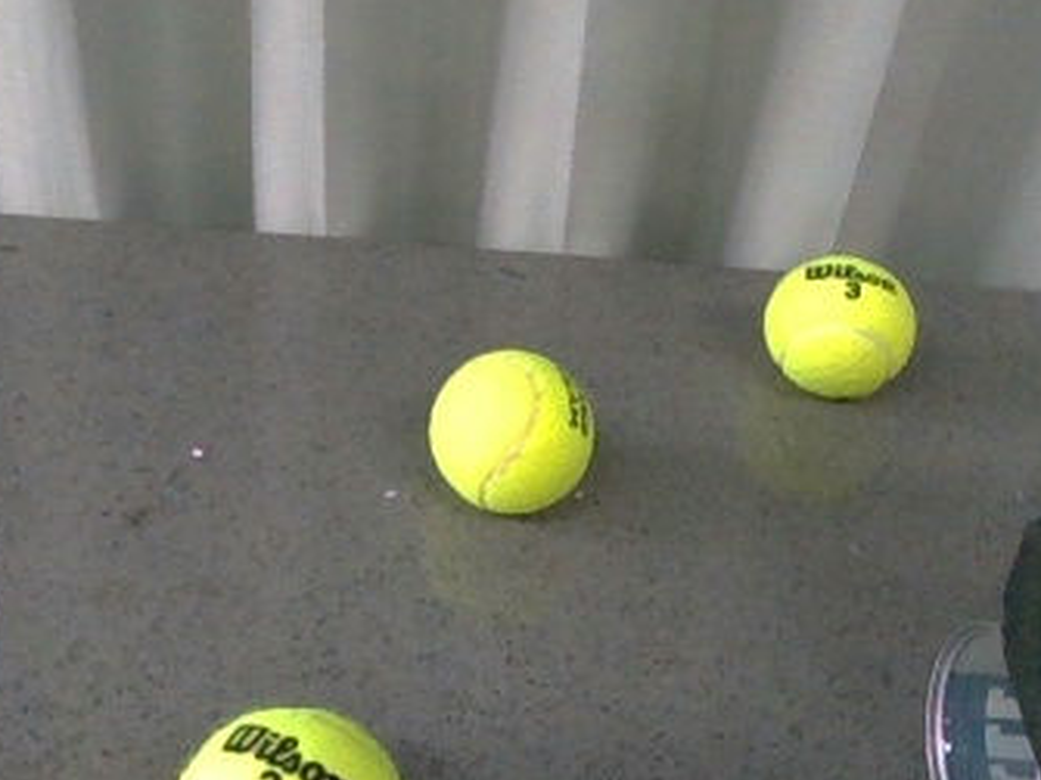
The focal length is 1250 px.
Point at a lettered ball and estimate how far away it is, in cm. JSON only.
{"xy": [843, 309], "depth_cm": 57.1}
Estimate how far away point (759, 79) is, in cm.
65.9
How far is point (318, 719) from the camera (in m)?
0.35
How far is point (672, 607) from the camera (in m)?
0.47
